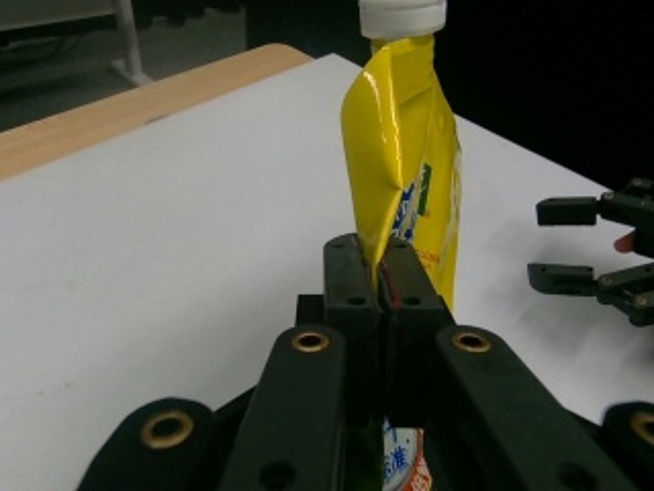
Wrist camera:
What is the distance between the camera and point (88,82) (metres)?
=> About 1.508 metres.
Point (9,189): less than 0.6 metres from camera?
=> Yes.
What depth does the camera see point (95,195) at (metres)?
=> About 0.331 metres.
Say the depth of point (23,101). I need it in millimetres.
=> About 1381 millimetres.
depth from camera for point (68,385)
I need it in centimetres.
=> About 23.5 centimetres.
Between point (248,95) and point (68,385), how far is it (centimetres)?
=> About 32.9 centimetres.
